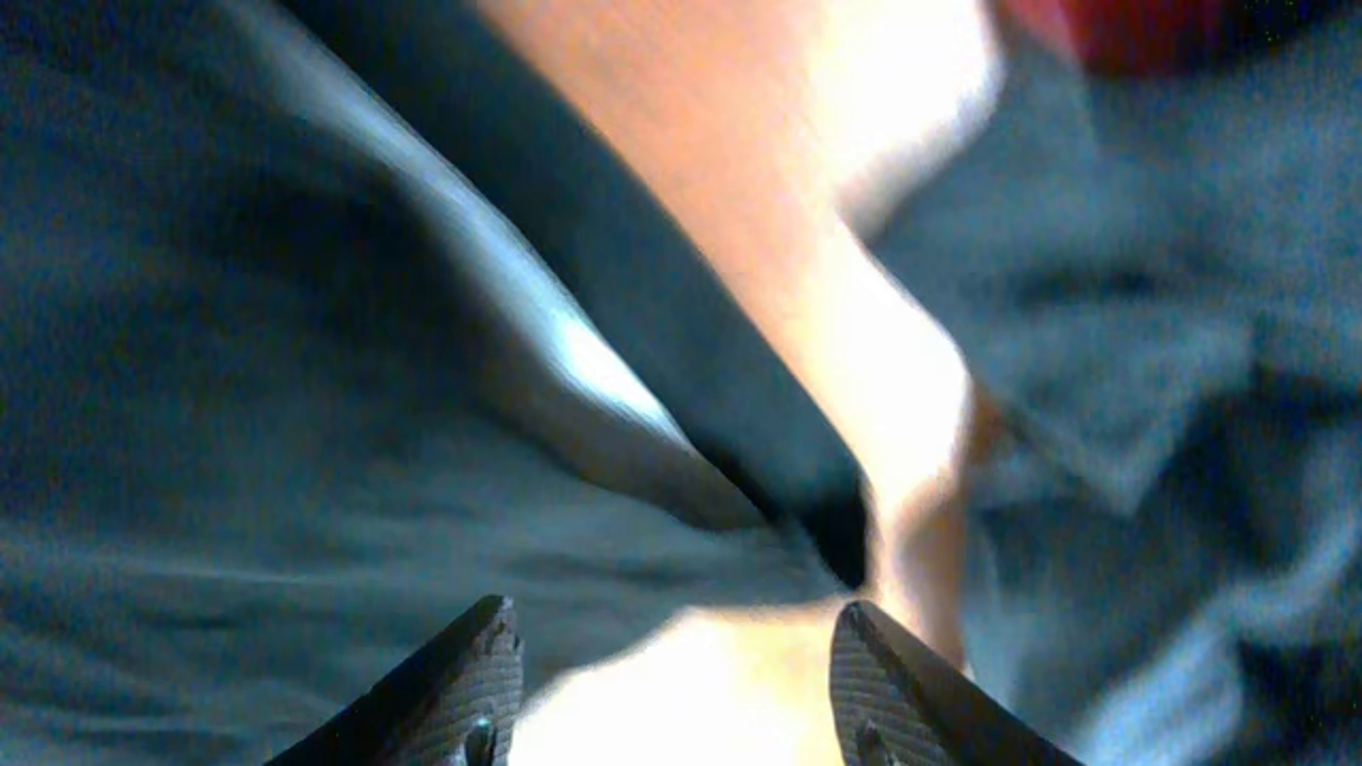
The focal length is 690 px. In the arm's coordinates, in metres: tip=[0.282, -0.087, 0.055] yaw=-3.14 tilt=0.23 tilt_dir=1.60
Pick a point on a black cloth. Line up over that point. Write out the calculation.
Black cloth: pixel (277, 498)
Spot straight below the gripper: (674, 358)
Offset right in the picture ≈ -0.089 m
Offset up in the picture ≈ -0.030 m
Picture right, in the arm's axes = (cos(yaw), sin(yaw)) = (cos(-3.14), sin(-3.14)) = (-1.000, -0.002)
Picture up, in the arm's axes = (-sin(yaw), cos(yaw)) = (0.002, -1.000)
Move = offset right × picture right + offset up × picture up = -0.089 × (-1.000, -0.002) + (-0.030) × (0.002, -1.000) = (0.089, 0.030) m
New position = tip + move = (0.282, -0.087) + (0.089, 0.030) = (0.371, -0.057) m
Distance to move = √(0.089² + 0.030²) = 0.094 m
Already lined up (within 0.02 m)? 0.094 ≥ 0.02, so no
